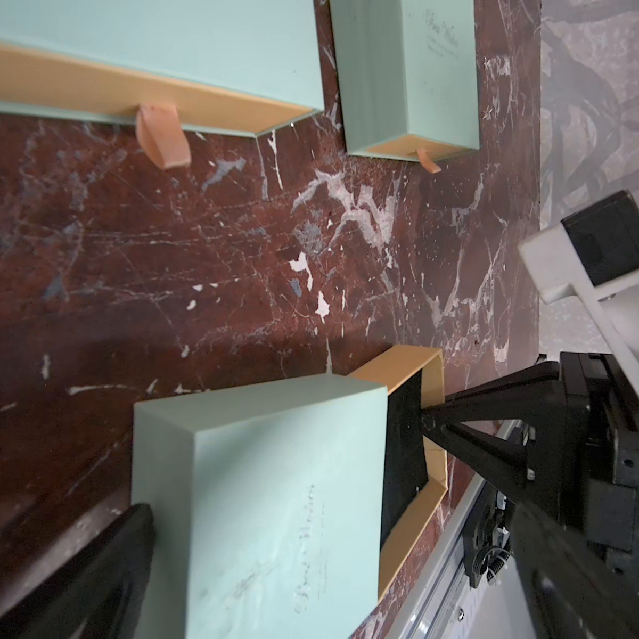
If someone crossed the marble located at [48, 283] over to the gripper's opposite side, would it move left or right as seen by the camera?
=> Right.
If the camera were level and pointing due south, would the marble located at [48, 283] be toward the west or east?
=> East.
